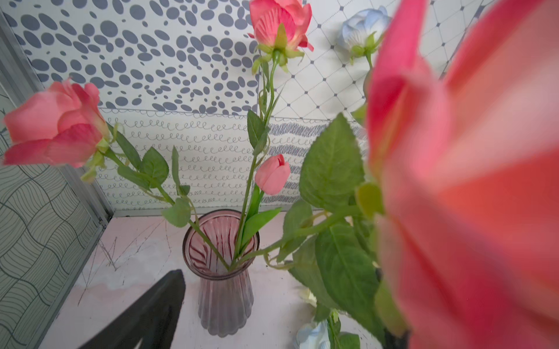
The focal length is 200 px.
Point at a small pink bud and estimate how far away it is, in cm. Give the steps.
Position in the image: (272, 175)
Edges: (262, 190), (284, 158)
Apparent size = √((284 − 262)² + (190 − 158)²) = 39 px
Actual size ≈ 4.3 cm
Distance = focal length × actual size ÷ apparent size = 200 × 4.3 ÷ 39 = 22.1 cm
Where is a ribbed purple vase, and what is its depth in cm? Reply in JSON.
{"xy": [224, 290], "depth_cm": 27.4}
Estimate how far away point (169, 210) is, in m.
0.22
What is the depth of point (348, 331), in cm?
38.3
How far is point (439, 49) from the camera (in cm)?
41.1
